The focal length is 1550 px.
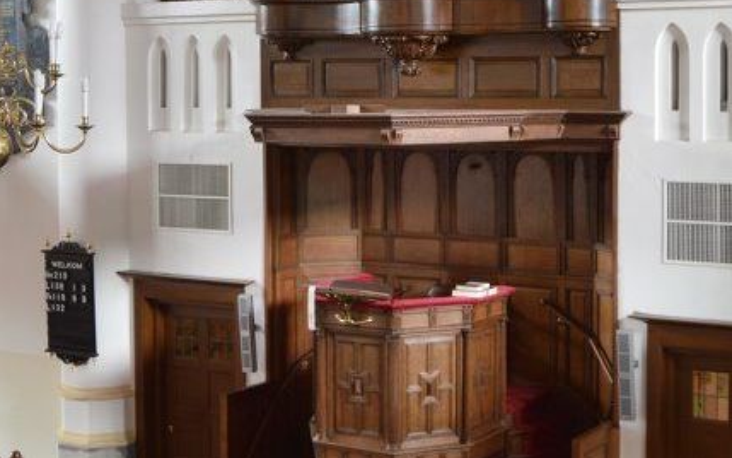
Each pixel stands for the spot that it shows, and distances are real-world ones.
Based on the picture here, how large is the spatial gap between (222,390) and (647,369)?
166 inches

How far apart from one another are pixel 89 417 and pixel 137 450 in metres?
0.56

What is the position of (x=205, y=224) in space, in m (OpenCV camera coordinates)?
(-1.43, -0.04, 13.83)

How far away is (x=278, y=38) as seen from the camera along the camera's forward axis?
13022 mm

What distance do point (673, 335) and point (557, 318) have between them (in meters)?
1.44

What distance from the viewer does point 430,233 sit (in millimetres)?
13434

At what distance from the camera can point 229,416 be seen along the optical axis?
12.7 metres

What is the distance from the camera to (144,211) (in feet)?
46.5

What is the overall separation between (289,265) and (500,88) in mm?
2592

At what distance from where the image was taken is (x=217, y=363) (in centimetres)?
1410

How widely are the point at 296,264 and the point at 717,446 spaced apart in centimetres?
408

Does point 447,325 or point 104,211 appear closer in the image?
point 447,325

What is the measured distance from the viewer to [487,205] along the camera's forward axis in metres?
13.2

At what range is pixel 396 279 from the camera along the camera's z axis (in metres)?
13.6

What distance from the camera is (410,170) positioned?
44.3 feet

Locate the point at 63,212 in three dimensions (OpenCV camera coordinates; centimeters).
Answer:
(-276, -15, 1420)

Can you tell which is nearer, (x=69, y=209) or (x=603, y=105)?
(x=603, y=105)

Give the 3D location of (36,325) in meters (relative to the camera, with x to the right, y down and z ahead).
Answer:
(-3.20, 0.94, 15.07)

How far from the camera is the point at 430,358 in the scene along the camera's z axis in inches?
452

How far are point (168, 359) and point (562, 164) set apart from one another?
13.7 feet

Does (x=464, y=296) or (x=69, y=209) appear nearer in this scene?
(x=464, y=296)
